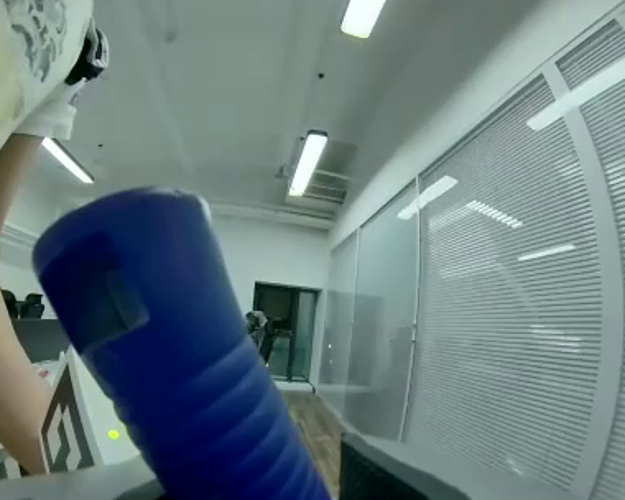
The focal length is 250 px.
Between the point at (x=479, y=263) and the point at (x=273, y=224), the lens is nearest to the point at (x=479, y=263).
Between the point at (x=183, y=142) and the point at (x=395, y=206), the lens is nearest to the point at (x=395, y=206).
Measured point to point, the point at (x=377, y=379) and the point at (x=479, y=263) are 155 cm apart.
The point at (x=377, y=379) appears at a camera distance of 229 cm.
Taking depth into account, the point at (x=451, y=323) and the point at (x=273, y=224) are 379 cm apart.
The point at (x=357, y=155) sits 431 cm from the camera.
